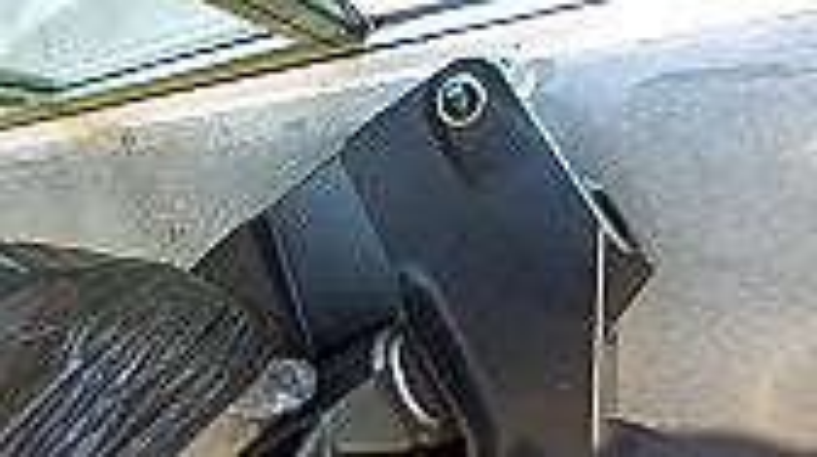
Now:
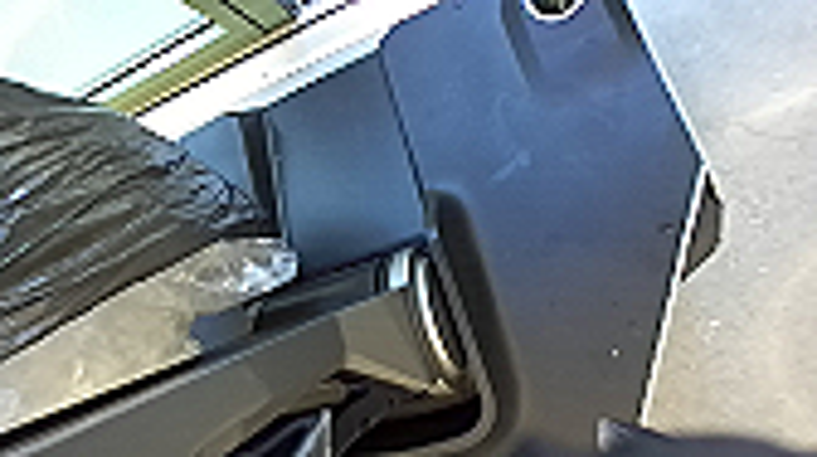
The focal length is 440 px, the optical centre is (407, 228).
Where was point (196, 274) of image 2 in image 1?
[244, 399]
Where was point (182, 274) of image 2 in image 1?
[234, 403]
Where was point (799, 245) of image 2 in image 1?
[779, 309]
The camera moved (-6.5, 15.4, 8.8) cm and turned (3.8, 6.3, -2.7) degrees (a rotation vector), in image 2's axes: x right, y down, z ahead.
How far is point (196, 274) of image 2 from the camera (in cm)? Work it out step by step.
Same point in image 1: (244, 399)
Lens distortion: small
With the camera's turn undone = (244, 399) rotated by (-3.8, -6.3, 2.7) degrees = (171, 434)
Disparity in y = 434 - 274 = 160 px
Pixels from centre = 434 - 228 = 206 px
Depth = (focal length · move down - pixels from centre · move ahead) / disparity = (440 · 15.4 - 206 · 8.8) / 160 = (6776 - 1812.8) / 160 = 4963.2 / 160 = 31.0 cm
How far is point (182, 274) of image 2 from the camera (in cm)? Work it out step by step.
Same point in image 1: (234, 403)
Lens distortion: small
With the camera's turn undone = (234, 403) rotated by (-3.8, -6.3, 2.7) degrees = (159, 438)
Disparity in y = 438 - 274 = 164 px
Pixels from centre = 438 - 228 = 210 px
Depth = (focal length · move down - pixels from centre · move ahead) / disparity = (440 · 15.4 - 210 · 8.8) / 164 = (6776 - 1848) / 164 = 4928 / 164 = 30.0 cm
